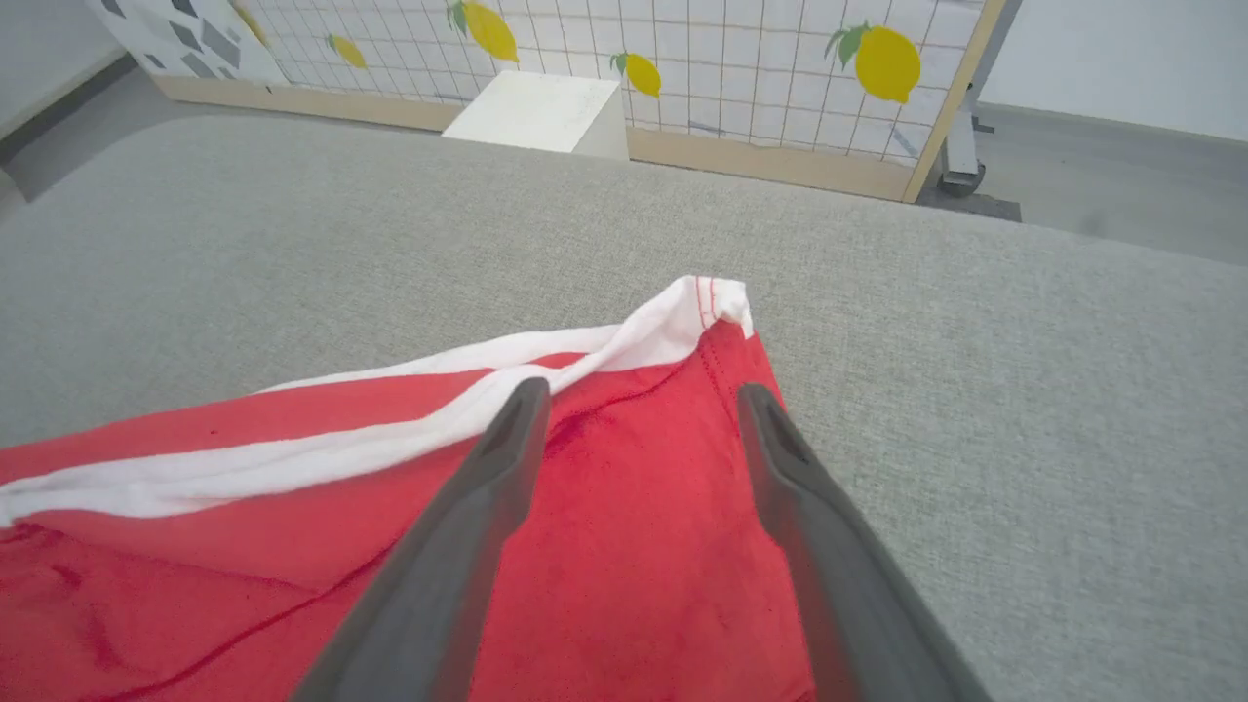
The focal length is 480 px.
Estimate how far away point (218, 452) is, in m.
0.165
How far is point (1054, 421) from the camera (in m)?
0.169
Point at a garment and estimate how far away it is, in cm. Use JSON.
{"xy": [634, 507], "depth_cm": 15.6}
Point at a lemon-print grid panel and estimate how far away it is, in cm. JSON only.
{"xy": [780, 67], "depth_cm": 64.5}
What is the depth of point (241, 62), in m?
1.029
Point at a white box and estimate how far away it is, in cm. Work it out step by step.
Position in the image: (536, 113)
Edges: (473, 101), (624, 121)
Apparent size = sqrt((624 - 473)**2 + (121 - 101)**2) = 152 px
Physical size ~ 24.5 cm
Depth = focal length * physical size / apparent size = 480 * 24.5 / 152 = 77.4 cm
